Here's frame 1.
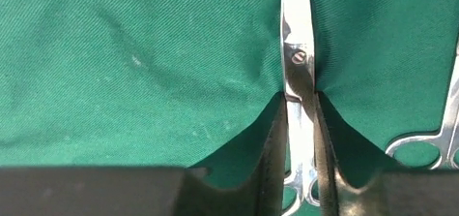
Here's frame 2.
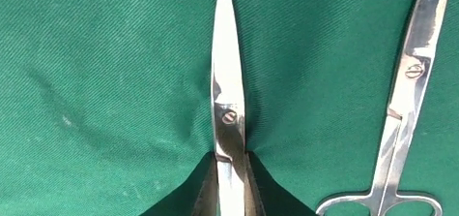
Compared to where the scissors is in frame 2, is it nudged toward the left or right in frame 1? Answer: right
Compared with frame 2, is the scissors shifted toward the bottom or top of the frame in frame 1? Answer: top
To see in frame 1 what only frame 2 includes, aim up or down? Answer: up
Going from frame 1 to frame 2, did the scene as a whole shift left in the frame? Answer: yes
